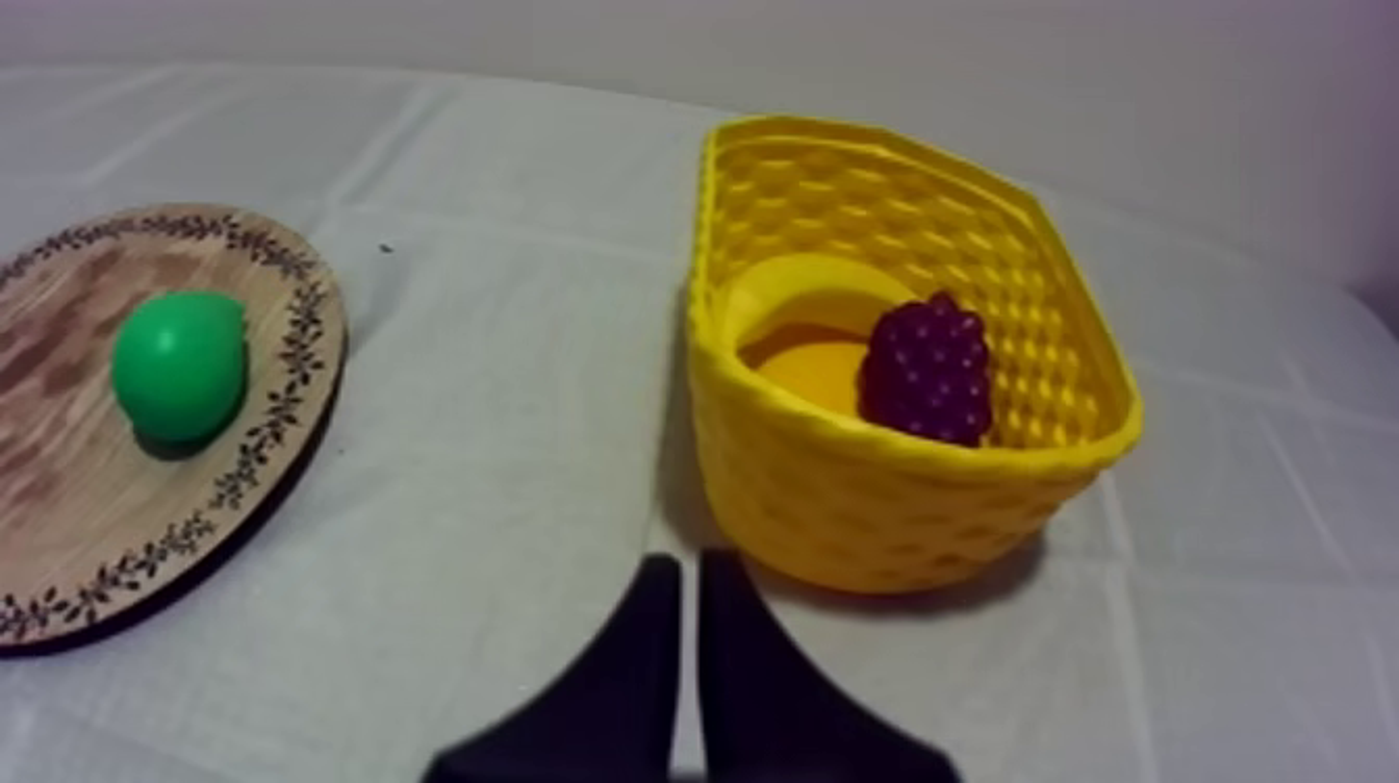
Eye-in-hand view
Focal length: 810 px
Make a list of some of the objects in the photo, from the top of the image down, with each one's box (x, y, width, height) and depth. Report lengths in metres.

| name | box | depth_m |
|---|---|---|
| yellow basket | [687, 117, 456, 476] | 0.267 |
| brown wooden plate | [0, 204, 346, 450] | 0.263 |
| yellow banana | [716, 254, 200, 96] | 0.400 |
| purple grape bunch | [860, 292, 133, 156] | 0.368 |
| green ball | [110, 292, 138, 152] | 0.277 |

